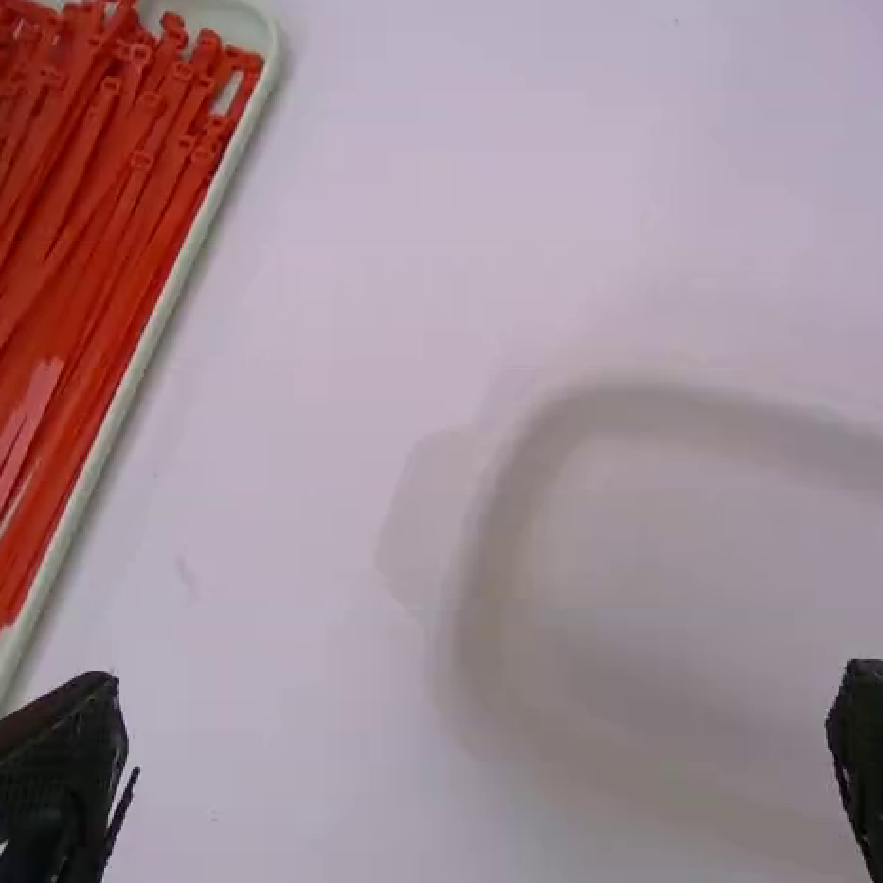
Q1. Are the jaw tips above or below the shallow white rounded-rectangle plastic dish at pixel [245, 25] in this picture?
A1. Below

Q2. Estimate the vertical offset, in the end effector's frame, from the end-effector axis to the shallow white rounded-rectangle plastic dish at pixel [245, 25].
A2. Up 9.6 centimeters

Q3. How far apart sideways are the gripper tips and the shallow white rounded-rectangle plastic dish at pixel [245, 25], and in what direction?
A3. Left 11.2 centimeters

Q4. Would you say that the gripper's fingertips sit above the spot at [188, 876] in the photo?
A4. Yes

